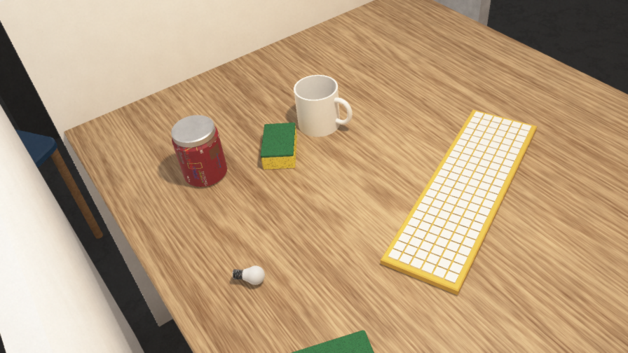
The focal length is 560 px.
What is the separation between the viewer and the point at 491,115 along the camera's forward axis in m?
1.125

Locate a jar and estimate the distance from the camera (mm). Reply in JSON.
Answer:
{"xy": [199, 150], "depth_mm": 1002}

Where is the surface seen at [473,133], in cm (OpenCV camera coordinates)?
(31.3, -8.5, 109.6)

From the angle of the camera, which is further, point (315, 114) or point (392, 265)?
point (315, 114)

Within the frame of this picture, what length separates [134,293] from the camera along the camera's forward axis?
189.0 cm

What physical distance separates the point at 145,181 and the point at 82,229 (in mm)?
1182

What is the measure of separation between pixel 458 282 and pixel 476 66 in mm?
616

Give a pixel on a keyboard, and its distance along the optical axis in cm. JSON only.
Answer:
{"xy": [460, 202], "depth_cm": 96.5}

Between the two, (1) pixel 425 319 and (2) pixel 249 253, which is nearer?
(1) pixel 425 319

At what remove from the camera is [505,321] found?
0.814 metres

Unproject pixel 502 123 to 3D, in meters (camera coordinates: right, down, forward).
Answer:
(0.373, -0.105, 1.106)

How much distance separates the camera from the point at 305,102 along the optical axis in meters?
1.095

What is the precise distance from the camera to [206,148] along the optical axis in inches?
39.63

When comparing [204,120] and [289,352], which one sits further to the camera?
[204,120]

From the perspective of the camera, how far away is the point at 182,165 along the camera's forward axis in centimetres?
103.9

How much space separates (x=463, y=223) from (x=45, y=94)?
88.0cm

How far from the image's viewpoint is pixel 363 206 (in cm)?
99.9

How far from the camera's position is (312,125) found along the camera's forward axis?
1.130m

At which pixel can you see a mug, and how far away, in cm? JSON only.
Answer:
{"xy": [319, 111], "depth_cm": 110.3}

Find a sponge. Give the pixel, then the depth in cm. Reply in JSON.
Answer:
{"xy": [279, 146], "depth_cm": 108.0}

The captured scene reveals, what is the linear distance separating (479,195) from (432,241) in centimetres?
13.8
